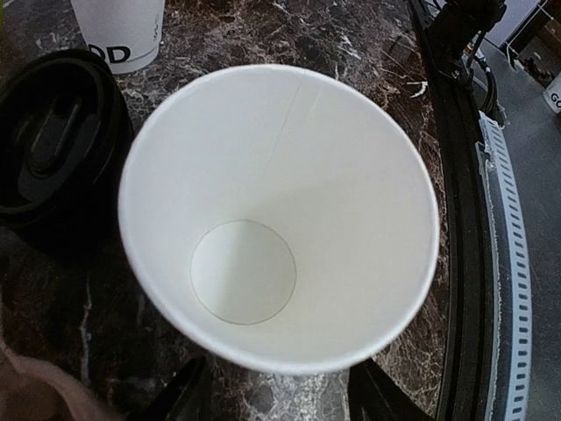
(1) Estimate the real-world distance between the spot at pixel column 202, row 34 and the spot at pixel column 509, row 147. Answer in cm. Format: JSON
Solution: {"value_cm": 39.1}
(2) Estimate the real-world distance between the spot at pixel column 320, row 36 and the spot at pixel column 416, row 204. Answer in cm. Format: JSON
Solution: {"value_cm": 28.2}
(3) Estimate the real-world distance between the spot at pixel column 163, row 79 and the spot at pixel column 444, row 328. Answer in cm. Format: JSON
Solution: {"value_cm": 29.1}
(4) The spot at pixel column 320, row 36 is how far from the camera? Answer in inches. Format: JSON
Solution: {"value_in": 11.5}
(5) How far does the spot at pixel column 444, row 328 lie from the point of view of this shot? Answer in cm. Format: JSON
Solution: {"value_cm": 18.6}
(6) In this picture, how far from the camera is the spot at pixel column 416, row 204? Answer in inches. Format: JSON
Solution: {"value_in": 3.3}
